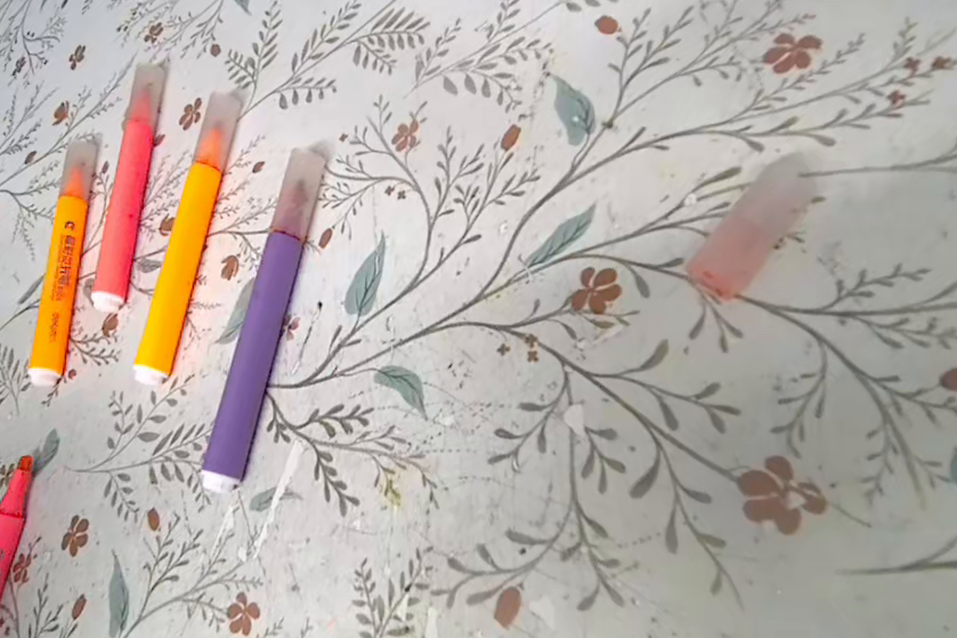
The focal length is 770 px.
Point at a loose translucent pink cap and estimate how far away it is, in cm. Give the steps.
Position in the image: (748, 226)
Edges: (707, 291), (804, 161)
Apparent span = √((804 − 707)² + (291 − 161)²) = 162 px
Real span ≈ 4.5 cm
Distance from the camera = focal length × real span ÷ apparent span = 770 × 4.5 ÷ 162 = 21.4 cm
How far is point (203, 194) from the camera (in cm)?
35.7
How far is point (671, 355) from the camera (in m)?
0.224
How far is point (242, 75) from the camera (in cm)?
39.0
